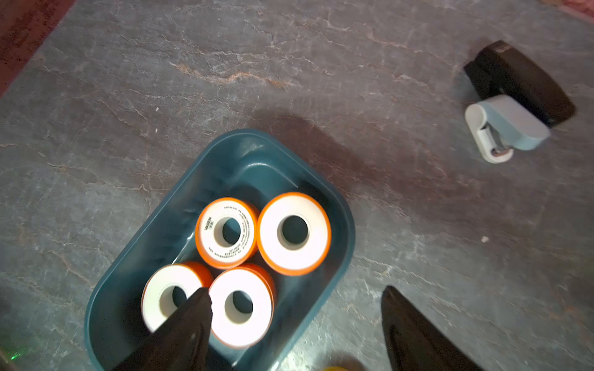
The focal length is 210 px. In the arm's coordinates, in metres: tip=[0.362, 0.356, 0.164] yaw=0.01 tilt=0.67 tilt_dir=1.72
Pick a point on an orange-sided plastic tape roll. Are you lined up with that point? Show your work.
Orange-sided plastic tape roll: pixel (294, 259)
Going straight down, the gripper lands at: (305, 265)
Offset right in the image: about -0.011 m
Offset up in the image: about 0.004 m
Image right, in the arm's axes = (cos(yaw), sin(yaw)) = (cos(0.01), sin(0.01)) = (1.000, 0.010)
Image up, in the arm's axes = (-sin(yaw), cos(yaw)) = (-0.010, 1.000)
Move = offset right * image right + offset up * image up = -0.011 * (1.000, 0.010) + 0.004 * (-0.010, 1.000) = (-0.011, 0.004) m
Goal = tip + move = (0.362, 0.356) + (-0.011, 0.004) = (0.351, 0.360) m
Distance to move = sqrt((-0.011)^2 + 0.004^2) = 0.012 m
Lined up (within 0.02 m)? 0.012 < 0.02, so yes
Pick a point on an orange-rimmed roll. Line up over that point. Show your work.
Orange-rimmed roll: pixel (223, 255)
Going straight down, the gripper lands at: (305, 265)
Offset right in the image: about -0.089 m
Offset up in the image: about 0.002 m
Image right, in the arm's axes = (cos(yaw), sin(yaw)) = (cos(0.01), sin(0.01)) = (1.000, 0.010)
Image up, in the arm's axes = (-sin(yaw), cos(yaw)) = (-0.010, 1.000)
Move = offset right * image right + offset up * image up = -0.089 * (1.000, 0.010) + 0.002 * (-0.010, 1.000) = (-0.089, 0.001) m
Goal = tip + move = (0.362, 0.356) + (-0.089, 0.001) = (0.273, 0.357) m
Distance to move = sqrt((-0.089)^2 + 0.001^2) = 0.089 m
Lined up before the move (within 0.02 m)? 0.089 >= 0.02, so no
